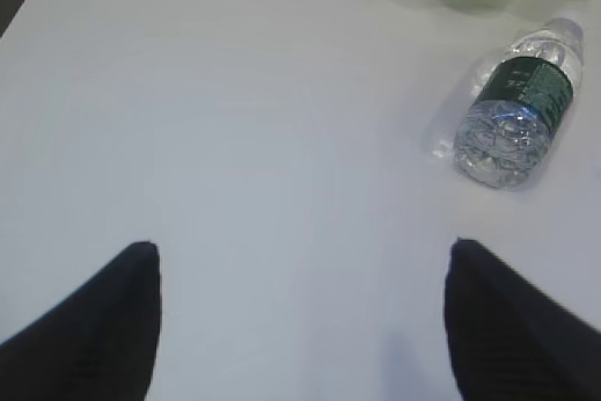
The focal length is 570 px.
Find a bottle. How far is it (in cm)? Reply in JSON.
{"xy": [506, 132], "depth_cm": 37.3}
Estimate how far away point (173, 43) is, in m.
0.489
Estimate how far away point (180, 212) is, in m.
0.386
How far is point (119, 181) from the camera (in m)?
0.400
